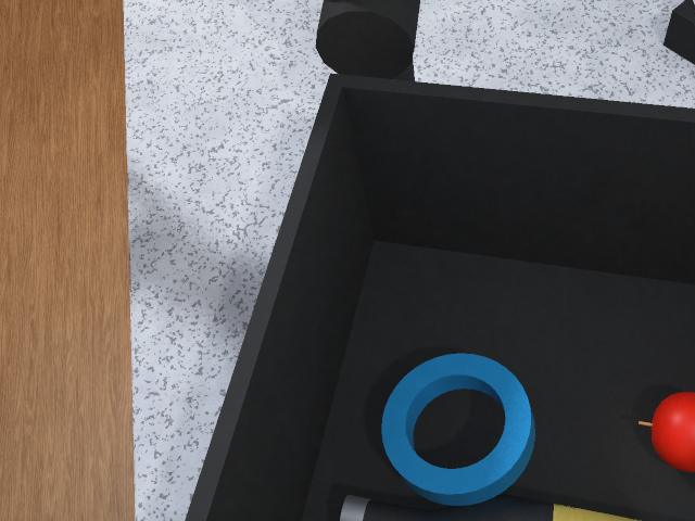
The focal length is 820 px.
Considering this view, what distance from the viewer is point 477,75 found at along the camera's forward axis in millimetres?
872

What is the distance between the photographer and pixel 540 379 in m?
0.691

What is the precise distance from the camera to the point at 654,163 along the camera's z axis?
58.5 cm

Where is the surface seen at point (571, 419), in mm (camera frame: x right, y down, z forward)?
(185, 131, 670)

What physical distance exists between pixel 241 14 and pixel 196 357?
17.15 inches

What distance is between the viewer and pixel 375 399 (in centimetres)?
70.2

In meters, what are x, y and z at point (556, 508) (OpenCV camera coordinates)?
(0.149, 0.177, 0.578)

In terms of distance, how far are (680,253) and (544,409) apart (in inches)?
6.83

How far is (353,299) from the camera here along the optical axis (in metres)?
0.730

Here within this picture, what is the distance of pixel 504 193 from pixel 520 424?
0.188 m

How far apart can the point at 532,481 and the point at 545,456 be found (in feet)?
0.077

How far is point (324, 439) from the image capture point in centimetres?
69.1

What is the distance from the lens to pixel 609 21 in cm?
88.5

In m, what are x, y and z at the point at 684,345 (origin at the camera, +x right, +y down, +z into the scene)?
(0.287, 0.073, 0.688)

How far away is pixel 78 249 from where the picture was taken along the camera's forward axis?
1792 mm

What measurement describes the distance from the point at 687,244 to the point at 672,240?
0.013 meters

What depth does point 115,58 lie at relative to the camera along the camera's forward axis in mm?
2069

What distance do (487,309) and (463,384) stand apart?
0.352 ft
